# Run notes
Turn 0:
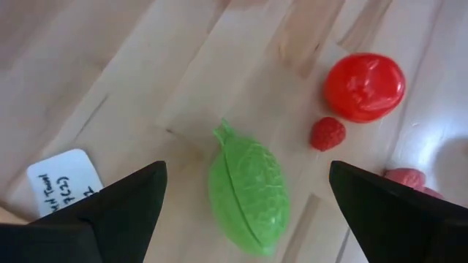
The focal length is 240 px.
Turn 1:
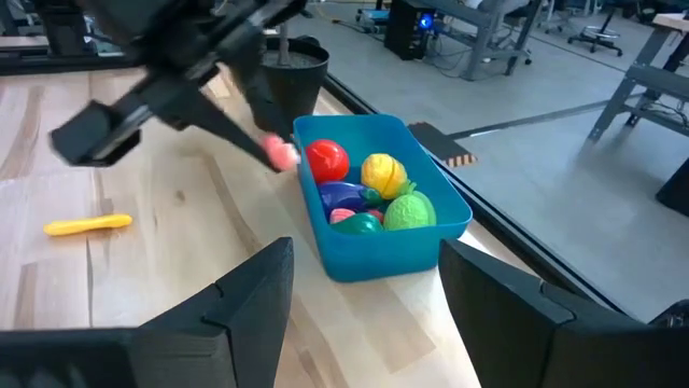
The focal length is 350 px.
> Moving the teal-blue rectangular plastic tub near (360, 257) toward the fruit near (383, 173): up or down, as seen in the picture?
up
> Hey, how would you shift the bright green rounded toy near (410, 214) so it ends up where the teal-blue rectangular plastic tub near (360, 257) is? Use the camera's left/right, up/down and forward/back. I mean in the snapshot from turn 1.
4.7 cm left, 3.2 cm down, 3.6 cm back
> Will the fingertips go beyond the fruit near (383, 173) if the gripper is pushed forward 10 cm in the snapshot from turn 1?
no
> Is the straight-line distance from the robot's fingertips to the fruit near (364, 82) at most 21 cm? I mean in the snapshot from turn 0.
yes
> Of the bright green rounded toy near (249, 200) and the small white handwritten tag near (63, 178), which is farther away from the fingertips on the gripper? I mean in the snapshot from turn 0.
the small white handwritten tag
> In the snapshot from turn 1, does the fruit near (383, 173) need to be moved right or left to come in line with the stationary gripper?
left
